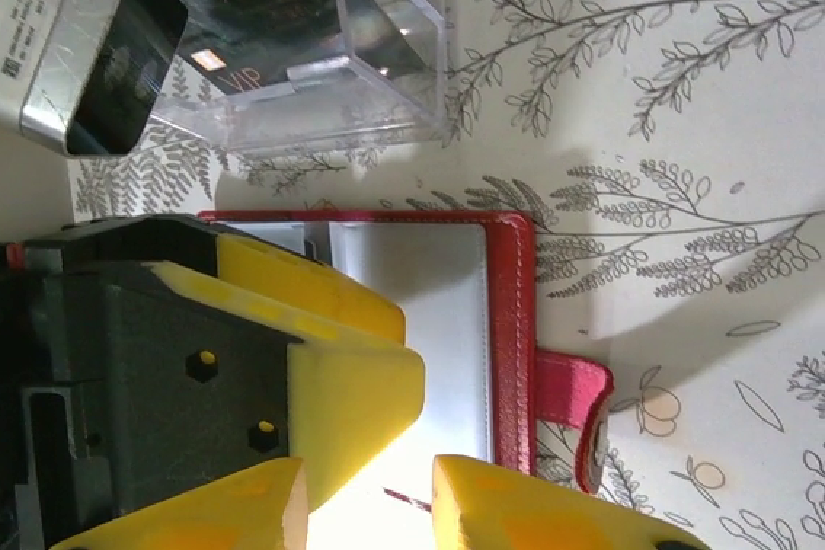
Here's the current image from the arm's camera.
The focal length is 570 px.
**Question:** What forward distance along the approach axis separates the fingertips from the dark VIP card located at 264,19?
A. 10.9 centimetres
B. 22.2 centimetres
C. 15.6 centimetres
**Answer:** A

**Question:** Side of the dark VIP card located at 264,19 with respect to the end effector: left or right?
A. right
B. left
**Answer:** B

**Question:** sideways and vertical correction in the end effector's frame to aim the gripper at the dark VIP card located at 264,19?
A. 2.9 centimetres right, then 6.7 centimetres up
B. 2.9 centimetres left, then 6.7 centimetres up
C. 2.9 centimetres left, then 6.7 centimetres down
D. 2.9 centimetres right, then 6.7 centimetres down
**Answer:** B

